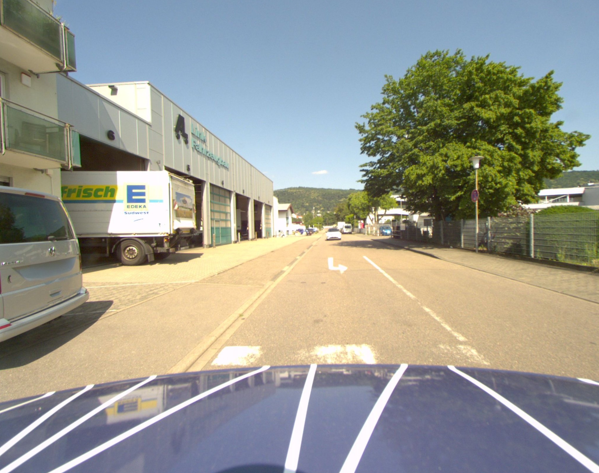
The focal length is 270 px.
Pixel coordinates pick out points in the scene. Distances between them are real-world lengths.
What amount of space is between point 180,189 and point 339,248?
12076mm

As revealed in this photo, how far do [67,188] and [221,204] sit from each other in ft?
40.2

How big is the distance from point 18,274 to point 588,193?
81177 mm

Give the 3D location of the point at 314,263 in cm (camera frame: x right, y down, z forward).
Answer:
(76, 125, 1262)

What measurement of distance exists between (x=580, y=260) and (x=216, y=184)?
20.4 m

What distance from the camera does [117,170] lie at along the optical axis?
1353 cm

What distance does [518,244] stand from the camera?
10.7 m

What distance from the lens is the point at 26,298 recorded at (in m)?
3.19

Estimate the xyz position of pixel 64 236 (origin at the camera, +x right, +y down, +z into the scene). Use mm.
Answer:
(-3415, -2, 4102)

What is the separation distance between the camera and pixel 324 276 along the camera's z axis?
30.1 ft

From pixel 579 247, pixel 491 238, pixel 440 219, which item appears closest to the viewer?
pixel 579 247

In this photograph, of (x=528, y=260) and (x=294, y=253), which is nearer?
(x=528, y=260)

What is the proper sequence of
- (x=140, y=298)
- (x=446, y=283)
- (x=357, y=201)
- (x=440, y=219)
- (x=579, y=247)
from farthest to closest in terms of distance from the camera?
(x=357, y=201) > (x=440, y=219) > (x=579, y=247) > (x=446, y=283) > (x=140, y=298)

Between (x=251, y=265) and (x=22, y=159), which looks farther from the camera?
(x=251, y=265)

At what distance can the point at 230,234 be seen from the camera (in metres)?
24.2

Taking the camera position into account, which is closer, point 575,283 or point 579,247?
point 575,283

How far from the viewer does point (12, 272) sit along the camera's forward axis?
2997mm

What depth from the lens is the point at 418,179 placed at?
14338 mm

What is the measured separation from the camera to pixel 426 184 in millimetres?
13567

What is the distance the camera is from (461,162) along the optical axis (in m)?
13.1

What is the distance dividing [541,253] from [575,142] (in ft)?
29.4

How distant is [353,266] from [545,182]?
45.3 feet

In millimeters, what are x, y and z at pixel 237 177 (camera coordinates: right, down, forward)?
(-5762, -5534, 25241)
